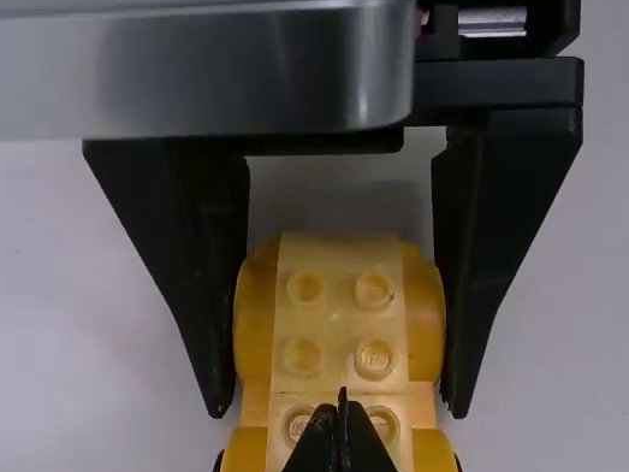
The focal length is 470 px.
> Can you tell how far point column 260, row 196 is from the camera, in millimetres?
169 millimetres.
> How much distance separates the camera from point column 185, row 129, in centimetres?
That's 7.2 centimetres.
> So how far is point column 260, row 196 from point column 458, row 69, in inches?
It comes to 3.7 inches.
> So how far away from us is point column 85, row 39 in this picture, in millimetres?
That's 68 millimetres.
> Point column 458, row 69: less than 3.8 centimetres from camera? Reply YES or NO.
NO
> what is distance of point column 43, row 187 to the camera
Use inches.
It's about 6.8 inches away.
